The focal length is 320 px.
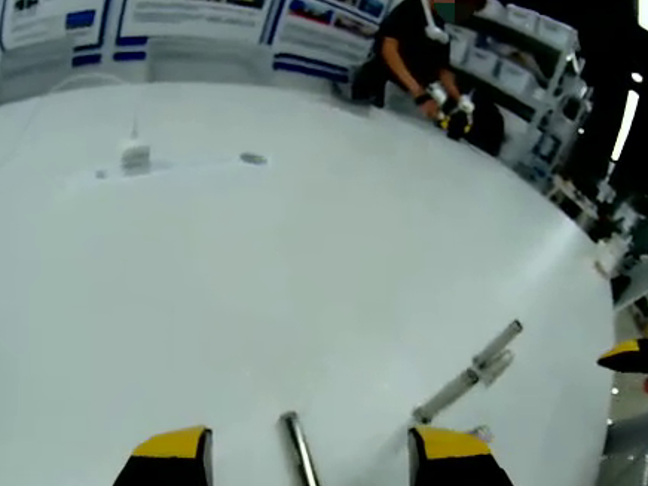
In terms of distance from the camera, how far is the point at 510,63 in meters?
1.895

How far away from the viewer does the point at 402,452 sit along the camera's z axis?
0.548 ft

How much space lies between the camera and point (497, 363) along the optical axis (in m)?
0.258

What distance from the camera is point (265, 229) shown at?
30.9cm

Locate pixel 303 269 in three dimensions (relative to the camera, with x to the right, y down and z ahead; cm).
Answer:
(-1.8, 2.4, 28.0)

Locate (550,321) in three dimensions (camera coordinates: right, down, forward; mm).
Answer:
(340, 103, 370)

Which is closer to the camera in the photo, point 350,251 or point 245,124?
point 350,251

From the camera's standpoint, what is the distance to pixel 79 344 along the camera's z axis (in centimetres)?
15.0

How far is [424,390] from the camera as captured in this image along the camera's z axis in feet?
0.700

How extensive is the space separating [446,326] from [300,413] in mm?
175

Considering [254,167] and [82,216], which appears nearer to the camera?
[82,216]

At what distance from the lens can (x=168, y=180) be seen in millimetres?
330

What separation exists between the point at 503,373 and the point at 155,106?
73.1 centimetres

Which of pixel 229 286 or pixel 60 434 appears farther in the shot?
pixel 229 286

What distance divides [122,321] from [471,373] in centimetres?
22.9

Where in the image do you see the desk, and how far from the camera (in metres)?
[198, 293], 0.220 metres

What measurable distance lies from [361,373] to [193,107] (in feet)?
2.020

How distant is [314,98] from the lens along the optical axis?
1001 mm
